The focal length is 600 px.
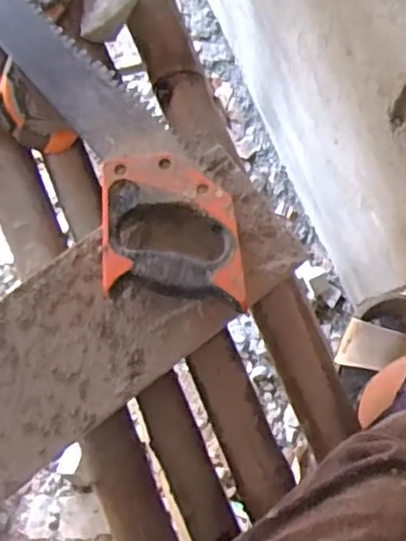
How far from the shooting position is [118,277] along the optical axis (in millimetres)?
481

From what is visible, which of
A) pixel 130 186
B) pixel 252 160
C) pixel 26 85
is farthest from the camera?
pixel 252 160

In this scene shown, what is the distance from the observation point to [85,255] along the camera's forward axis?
533 mm

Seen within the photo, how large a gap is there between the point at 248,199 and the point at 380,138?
2.023 ft

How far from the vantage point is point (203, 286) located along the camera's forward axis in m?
0.477

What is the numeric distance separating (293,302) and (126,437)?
20.5cm

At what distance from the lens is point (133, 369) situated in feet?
1.707

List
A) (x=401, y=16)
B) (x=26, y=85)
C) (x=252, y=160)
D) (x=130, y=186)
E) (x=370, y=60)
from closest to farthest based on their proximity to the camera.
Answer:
(x=130, y=186)
(x=26, y=85)
(x=401, y=16)
(x=370, y=60)
(x=252, y=160)

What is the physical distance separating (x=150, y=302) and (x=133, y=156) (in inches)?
5.03

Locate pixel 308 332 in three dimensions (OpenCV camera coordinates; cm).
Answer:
(10.4, 5.9, 59.1)

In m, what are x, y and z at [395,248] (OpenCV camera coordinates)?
(0.431, -0.051, 1.312)

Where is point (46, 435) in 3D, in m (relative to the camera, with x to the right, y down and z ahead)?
(-0.126, 0.133, 0.522)

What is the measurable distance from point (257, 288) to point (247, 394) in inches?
5.10

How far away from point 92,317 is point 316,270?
5.988ft

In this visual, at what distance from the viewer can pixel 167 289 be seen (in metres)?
0.478

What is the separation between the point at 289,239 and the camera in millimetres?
524

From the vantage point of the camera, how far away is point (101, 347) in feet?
1.720

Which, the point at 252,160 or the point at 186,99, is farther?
the point at 252,160

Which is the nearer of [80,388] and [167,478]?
[80,388]

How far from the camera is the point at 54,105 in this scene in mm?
545

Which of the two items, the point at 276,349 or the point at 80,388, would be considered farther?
the point at 276,349

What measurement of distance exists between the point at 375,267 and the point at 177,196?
119.8 cm

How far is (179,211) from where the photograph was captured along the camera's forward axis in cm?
52.7
